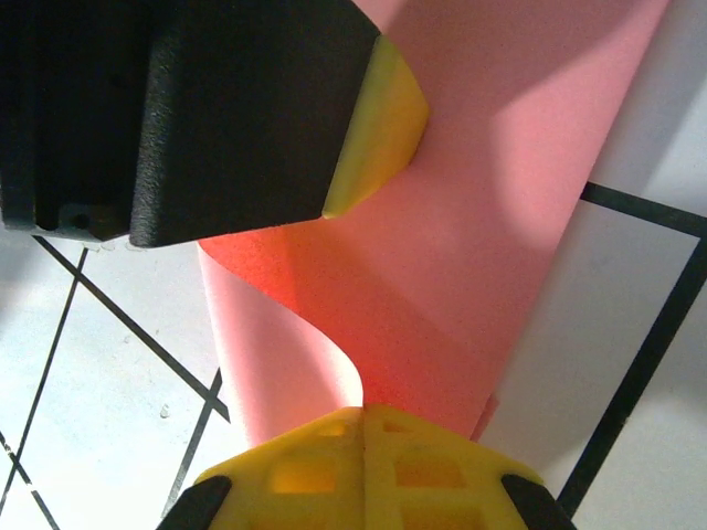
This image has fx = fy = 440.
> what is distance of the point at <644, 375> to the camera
0.085 m.
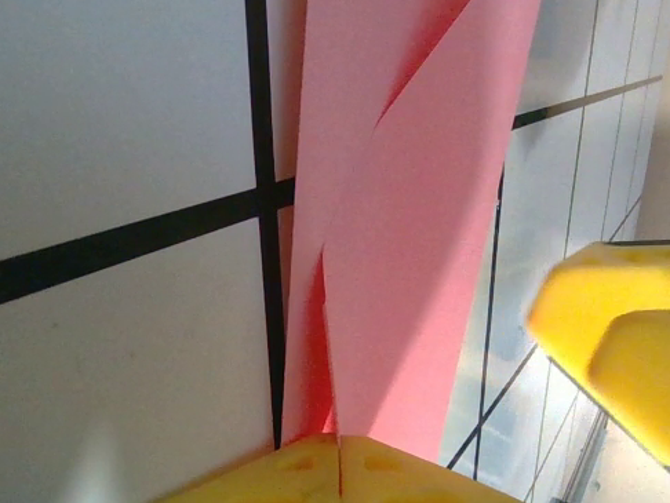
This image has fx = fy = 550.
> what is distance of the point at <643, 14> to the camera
0.315 m.
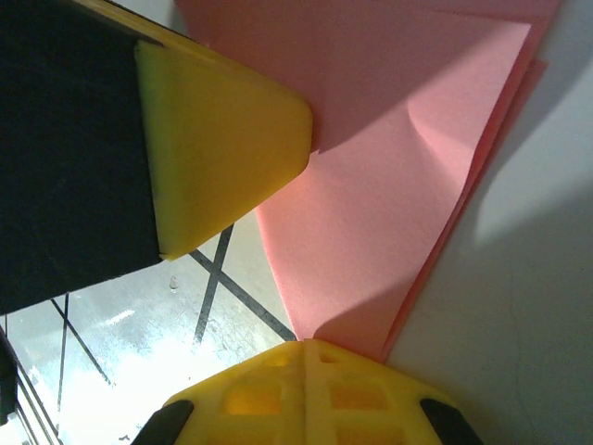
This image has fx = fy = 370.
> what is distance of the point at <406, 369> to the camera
0.079 m.
